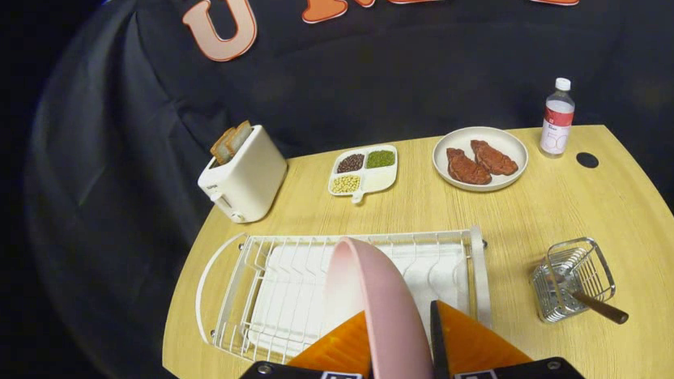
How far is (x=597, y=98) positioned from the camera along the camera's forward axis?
38.7 cm

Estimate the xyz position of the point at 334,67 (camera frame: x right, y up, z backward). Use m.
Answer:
(-0.025, 0.338, -0.589)

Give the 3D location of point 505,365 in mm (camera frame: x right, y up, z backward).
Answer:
(53, -73, -59)

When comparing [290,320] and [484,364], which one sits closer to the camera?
[484,364]

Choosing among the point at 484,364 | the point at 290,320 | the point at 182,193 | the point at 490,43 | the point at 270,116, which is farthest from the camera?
the point at 182,193

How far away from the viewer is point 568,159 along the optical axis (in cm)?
38.3

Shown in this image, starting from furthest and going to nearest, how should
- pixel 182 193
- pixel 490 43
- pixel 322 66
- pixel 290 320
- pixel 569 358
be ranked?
pixel 182 193
pixel 322 66
pixel 490 43
pixel 290 320
pixel 569 358

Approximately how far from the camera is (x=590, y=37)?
0.282 m

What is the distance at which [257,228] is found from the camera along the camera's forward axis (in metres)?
0.569

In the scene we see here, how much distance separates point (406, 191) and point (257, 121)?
55.7 centimetres

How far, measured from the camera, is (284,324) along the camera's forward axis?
368 mm

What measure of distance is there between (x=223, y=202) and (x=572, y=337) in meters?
0.664

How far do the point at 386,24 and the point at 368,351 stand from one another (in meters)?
0.622

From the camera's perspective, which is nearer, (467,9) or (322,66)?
(467,9)

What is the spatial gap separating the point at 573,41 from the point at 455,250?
23.63 inches

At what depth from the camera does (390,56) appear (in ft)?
1.728

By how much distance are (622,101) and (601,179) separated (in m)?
0.357

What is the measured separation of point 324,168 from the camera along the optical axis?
25.20 inches

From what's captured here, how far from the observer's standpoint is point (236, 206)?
0.537 meters

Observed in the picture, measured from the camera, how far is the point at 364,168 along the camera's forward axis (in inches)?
22.31

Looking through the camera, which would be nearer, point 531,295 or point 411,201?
point 531,295

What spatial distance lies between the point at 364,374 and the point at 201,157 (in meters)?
0.977

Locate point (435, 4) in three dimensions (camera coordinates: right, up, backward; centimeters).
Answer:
(16.5, 44.8, -39.4)
